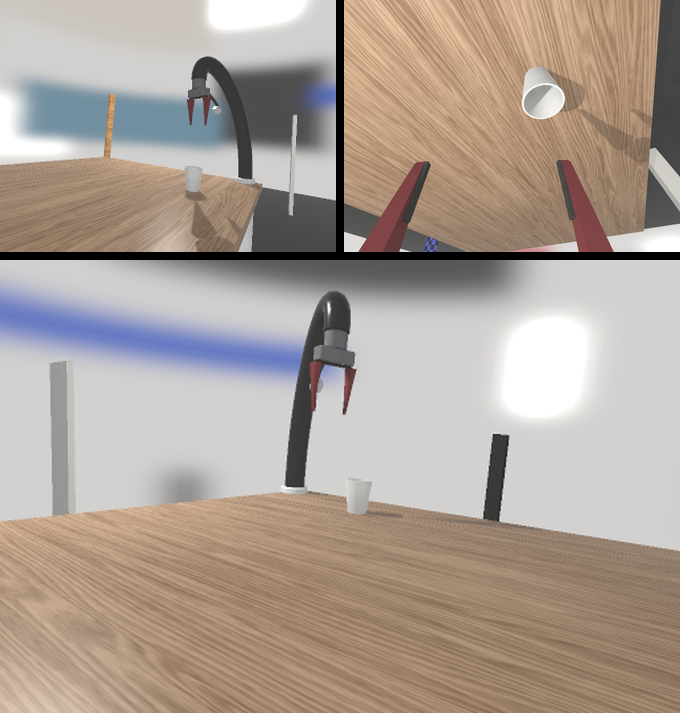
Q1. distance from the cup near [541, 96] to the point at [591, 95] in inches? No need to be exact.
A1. 5

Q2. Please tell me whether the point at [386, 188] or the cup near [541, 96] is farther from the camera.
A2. point at [386, 188]

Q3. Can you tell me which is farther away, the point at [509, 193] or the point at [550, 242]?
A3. point at [550, 242]

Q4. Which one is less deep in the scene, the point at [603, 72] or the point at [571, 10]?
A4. point at [571, 10]

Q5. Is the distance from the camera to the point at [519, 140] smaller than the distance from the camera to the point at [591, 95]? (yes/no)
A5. No

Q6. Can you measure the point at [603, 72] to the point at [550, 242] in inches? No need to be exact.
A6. 43

